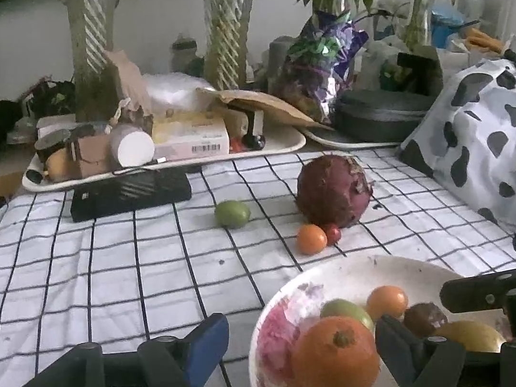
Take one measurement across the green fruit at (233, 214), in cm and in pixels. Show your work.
Physical size: about 3.6 cm
Endpoints: (214, 214), (250, 214)
Size in the image = 250 - 214 = 36 px
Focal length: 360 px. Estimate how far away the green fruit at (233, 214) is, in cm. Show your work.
Depth = focal length * physical size / size in the image = 360 * 3.6 / 36 = 36.0 cm
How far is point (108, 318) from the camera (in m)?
0.241
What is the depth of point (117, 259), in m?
0.296
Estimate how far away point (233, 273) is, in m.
0.300
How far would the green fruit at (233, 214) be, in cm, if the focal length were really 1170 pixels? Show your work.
Depth = focal length * physical size / size in the image = 1170 * 3.6 / 36 = 117.0 cm
